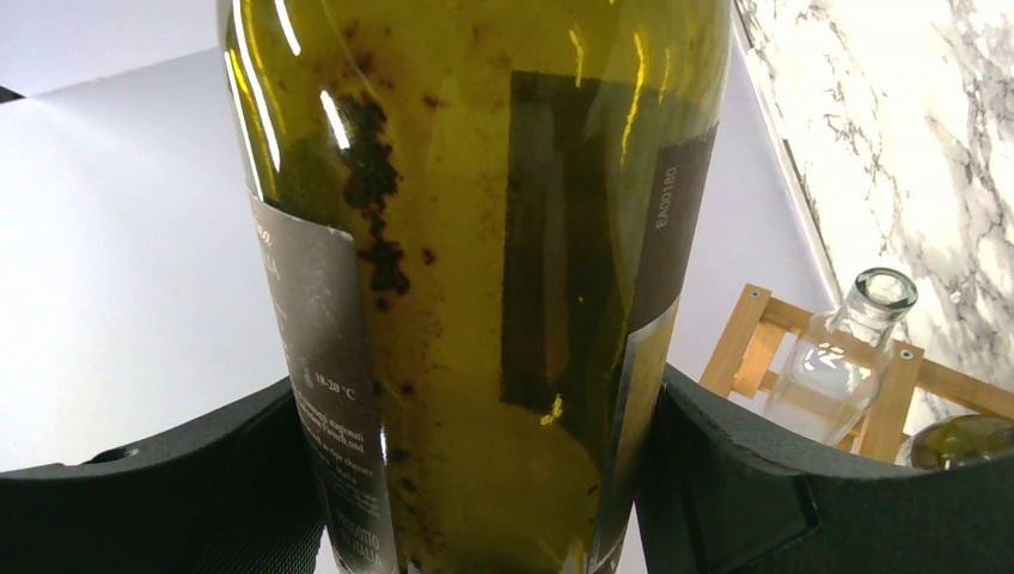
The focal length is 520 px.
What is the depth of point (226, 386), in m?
0.609
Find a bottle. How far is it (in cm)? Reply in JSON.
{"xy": [480, 134], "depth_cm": 5.6}
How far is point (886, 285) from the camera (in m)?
0.280
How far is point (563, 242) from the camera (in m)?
0.063
